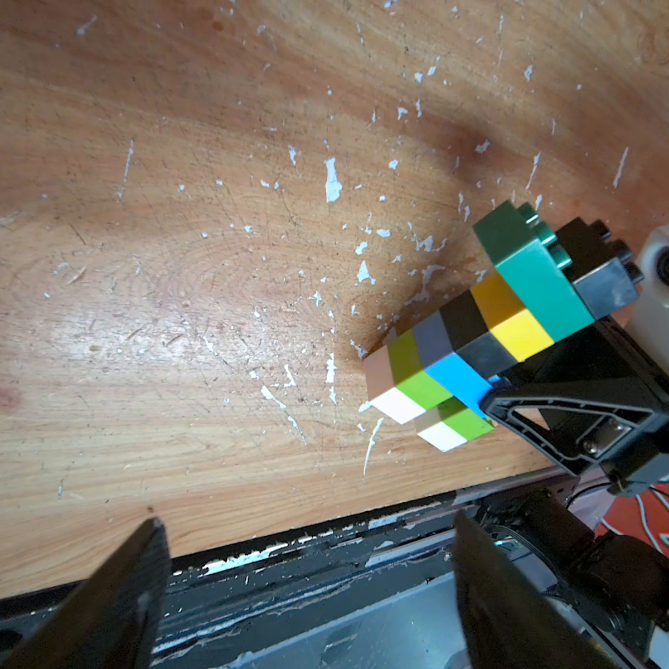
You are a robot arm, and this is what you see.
Measured from the camera, the giraffe located at <485, 325> is 20 cm away.
With the gripper as reference, the giraffe located at <485, 325> sits to the right.
